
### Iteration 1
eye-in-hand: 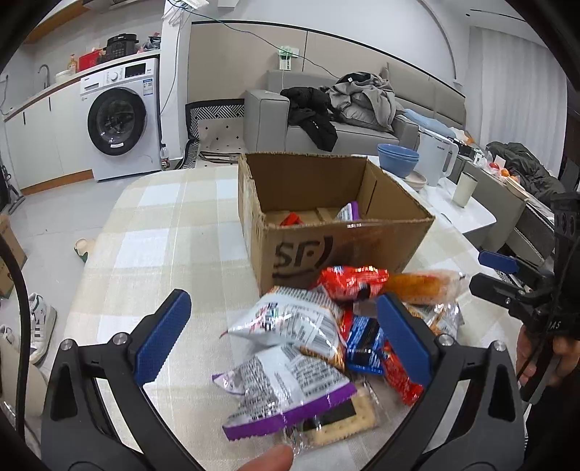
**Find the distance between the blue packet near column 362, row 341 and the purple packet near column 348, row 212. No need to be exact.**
It's about 19 centimetres.

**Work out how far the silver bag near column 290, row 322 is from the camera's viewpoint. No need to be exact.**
Roughly 19 centimetres.

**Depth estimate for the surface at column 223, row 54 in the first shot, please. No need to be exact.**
The depth is 175 centimetres.


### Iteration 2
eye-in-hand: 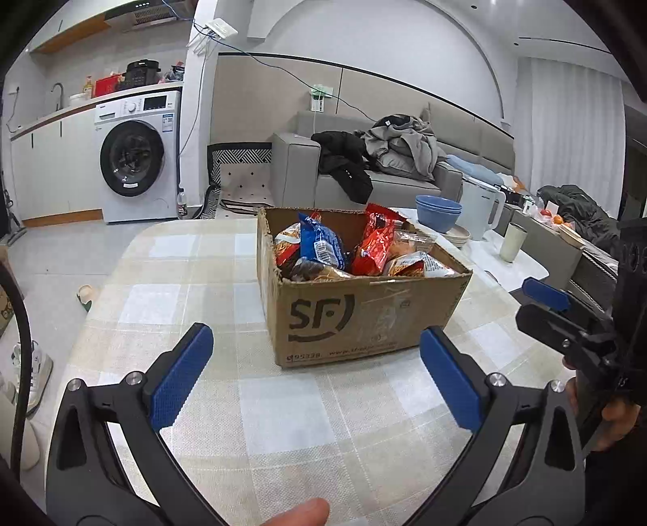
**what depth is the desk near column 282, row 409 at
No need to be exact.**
Its depth is about 22 centimetres.

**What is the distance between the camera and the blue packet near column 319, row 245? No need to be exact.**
It's 26 centimetres away.

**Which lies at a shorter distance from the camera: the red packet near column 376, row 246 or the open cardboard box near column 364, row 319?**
The closer one is the open cardboard box.

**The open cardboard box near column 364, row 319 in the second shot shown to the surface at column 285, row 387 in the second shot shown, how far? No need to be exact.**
Close to 12 centimetres.

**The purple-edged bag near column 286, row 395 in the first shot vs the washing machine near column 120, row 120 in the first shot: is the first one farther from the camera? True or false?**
False.

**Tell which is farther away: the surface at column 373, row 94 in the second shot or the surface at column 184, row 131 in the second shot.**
The surface at column 373, row 94 in the second shot is further away.

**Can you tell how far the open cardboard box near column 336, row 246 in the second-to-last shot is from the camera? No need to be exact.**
Close to 23 centimetres.

